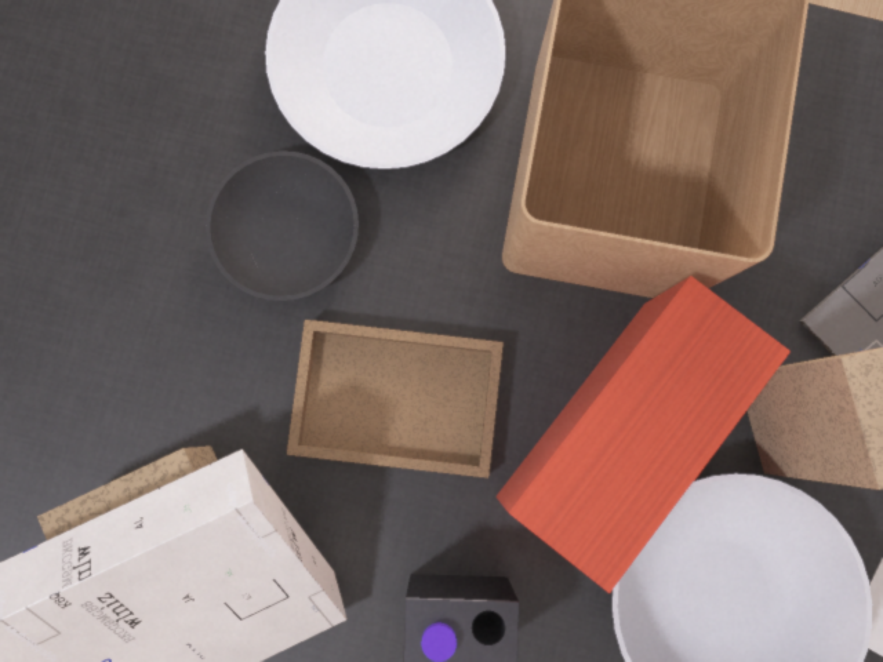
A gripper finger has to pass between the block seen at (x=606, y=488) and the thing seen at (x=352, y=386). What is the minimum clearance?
~0.5 in

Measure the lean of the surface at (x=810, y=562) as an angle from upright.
~42°

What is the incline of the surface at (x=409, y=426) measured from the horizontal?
~0°

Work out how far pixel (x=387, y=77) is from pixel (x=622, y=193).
~6.9 in

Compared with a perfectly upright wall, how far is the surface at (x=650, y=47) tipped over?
~0°

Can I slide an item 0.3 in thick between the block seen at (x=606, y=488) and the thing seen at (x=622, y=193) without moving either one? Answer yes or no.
no

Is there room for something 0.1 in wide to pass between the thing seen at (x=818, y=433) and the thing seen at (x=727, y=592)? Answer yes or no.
yes

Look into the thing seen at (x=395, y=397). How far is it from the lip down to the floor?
~0.5 in

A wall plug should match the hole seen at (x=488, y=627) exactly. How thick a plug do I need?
~0.7 in

